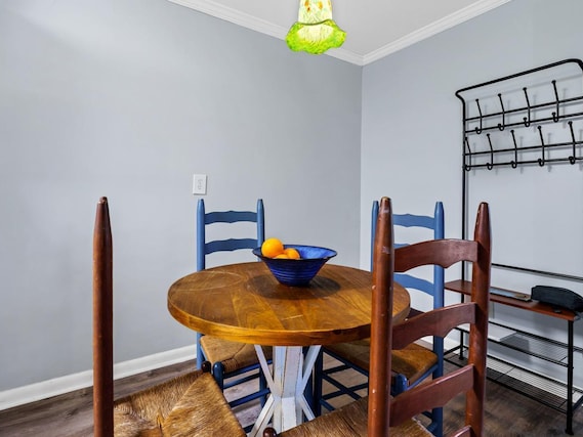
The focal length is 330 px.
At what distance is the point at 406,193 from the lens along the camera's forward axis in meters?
2.79

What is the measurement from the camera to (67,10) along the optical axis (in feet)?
5.93

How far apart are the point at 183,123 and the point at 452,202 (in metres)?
1.97

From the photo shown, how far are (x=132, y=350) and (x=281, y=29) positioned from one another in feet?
8.15

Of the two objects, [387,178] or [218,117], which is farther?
[387,178]

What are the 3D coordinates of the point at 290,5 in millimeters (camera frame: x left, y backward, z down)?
(8, -2268, -1443)

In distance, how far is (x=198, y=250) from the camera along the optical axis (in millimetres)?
1654

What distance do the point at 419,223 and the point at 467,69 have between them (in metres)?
1.39

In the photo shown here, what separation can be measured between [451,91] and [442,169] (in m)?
0.57

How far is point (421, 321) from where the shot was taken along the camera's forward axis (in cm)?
66

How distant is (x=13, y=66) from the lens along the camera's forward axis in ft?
5.51

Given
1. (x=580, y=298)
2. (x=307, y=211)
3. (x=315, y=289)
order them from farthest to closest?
(x=307, y=211) → (x=580, y=298) → (x=315, y=289)

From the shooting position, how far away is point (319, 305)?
95 centimetres

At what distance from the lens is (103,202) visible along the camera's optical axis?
598 mm

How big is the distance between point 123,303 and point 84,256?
366 mm

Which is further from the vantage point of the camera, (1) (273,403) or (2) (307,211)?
(2) (307,211)

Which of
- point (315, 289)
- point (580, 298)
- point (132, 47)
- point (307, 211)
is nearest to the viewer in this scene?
point (315, 289)

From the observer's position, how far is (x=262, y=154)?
2.54 metres

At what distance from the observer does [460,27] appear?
2.40 meters

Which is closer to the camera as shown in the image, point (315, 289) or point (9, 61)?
point (315, 289)

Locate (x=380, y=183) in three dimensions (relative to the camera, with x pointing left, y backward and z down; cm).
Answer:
(-79, -300, -31)

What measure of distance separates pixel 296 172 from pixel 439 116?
1.16 m

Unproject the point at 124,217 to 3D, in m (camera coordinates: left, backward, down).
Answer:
(1.01, -2.01, -0.01)
